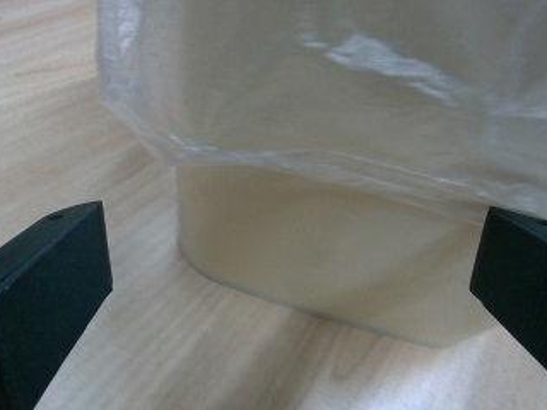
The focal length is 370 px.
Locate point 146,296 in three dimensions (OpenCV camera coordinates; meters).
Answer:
(-0.050, 0.036, 0.143)

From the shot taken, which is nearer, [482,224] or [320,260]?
[482,224]

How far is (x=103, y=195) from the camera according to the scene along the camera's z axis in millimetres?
167

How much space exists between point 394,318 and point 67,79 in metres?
0.212

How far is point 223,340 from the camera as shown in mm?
140

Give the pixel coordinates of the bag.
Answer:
(371, 84)

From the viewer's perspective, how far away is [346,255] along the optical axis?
0.115 metres

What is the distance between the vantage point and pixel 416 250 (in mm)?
105

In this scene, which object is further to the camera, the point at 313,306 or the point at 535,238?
the point at 313,306

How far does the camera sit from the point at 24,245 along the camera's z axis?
6.5 centimetres

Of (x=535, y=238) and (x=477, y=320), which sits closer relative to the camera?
(x=535, y=238)

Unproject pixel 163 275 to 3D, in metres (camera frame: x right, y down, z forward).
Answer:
(-0.045, 0.029, 0.150)

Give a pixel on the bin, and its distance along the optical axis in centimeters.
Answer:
[322, 257], 11.9 centimeters

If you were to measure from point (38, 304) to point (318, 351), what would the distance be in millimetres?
111

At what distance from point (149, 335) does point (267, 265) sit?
0.168ft

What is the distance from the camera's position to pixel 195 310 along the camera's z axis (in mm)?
145

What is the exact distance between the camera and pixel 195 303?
14.7 cm

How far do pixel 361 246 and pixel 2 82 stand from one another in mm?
209

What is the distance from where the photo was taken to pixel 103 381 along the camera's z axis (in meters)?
0.122
